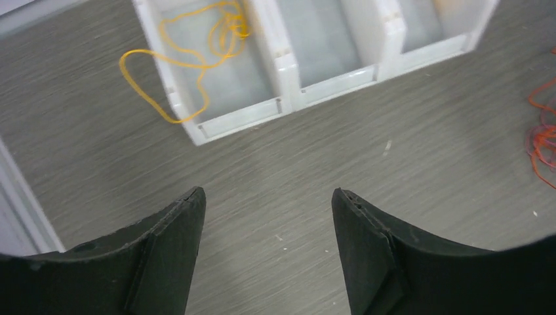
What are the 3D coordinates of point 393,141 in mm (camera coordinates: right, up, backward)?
(156, 22, -381)

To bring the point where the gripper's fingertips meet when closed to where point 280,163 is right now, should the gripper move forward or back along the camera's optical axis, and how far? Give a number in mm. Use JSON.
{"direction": "forward", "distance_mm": 219}

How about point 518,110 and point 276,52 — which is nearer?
point 276,52

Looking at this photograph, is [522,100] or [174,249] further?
[522,100]

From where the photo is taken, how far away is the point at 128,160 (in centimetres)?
35.2

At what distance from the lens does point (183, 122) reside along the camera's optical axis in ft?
0.971

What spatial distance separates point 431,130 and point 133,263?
404 millimetres

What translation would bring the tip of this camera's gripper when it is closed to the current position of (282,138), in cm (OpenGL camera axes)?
(0.9, 4.4, -21.8)

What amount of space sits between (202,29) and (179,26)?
2.8 cm

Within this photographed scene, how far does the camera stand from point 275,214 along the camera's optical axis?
0.371 meters

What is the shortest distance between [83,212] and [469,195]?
51.3cm

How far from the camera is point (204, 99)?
35.4 centimetres

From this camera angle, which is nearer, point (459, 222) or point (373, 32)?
point (373, 32)

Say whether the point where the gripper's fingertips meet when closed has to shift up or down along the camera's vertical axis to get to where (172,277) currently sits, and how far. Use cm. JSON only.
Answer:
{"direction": "down", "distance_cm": 2.3}

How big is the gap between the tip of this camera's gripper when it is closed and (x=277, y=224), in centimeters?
23.3

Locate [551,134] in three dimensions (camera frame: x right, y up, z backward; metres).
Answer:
(0.389, 0.033, -0.399)

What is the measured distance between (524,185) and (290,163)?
338 mm

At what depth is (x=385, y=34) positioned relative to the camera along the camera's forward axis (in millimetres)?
295

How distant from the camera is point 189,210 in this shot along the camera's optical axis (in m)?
0.117

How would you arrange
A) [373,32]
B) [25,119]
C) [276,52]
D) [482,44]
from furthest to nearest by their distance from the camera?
[482,44] > [25,119] > [373,32] > [276,52]

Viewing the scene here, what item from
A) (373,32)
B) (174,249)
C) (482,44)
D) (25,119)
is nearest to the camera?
(174,249)

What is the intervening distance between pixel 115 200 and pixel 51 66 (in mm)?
179

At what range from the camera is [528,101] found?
0.395 metres

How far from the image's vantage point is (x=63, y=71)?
342 millimetres

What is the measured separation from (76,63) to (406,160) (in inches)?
17.26

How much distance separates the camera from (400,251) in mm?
71

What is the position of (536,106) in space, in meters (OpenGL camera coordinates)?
(0.366, 0.073, -0.397)
